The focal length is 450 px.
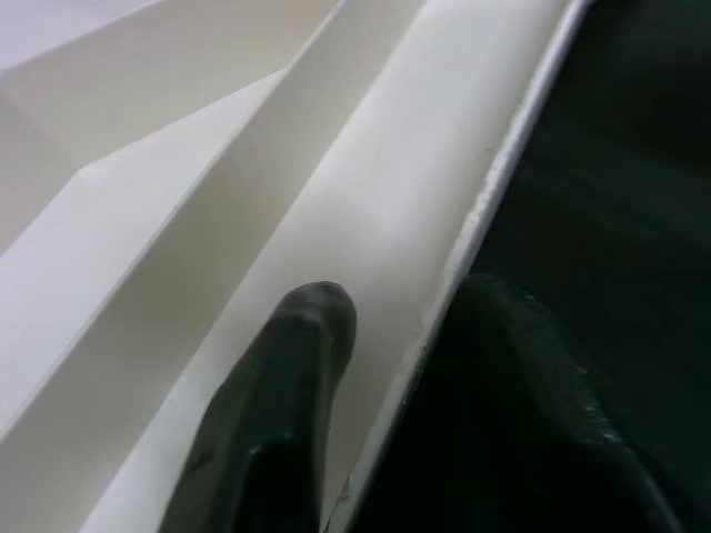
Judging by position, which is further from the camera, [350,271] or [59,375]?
[350,271]

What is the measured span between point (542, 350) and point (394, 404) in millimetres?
25

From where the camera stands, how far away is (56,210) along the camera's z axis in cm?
20.8

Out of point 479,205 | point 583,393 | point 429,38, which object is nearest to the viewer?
point 583,393

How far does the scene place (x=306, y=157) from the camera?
0.151 meters

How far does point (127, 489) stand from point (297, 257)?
0.077 meters

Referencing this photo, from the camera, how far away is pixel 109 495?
0.381ft

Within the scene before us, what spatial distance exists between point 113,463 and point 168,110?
15.6cm

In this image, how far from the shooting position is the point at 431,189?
0.140 m

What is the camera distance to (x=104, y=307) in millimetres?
102

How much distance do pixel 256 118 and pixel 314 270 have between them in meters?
0.047

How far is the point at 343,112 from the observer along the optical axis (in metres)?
0.161

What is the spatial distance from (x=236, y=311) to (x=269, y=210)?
0.109 feet

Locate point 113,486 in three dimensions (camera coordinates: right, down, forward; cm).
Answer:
(-6.5, 5.9, 11.8)

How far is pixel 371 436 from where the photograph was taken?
7.1cm

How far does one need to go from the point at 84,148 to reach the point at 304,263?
14.9 cm

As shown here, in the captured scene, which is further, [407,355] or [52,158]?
[52,158]

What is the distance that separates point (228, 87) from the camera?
0.203 m

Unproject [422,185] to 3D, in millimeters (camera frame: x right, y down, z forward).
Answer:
(20, -25, 142)

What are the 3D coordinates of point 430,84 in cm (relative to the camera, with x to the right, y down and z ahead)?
(2.7, -6.8, 16.7)

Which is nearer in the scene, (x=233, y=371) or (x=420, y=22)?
(x=233, y=371)

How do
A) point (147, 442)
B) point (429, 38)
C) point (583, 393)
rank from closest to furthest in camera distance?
1. point (583, 393)
2. point (147, 442)
3. point (429, 38)

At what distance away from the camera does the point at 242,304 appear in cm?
13.4
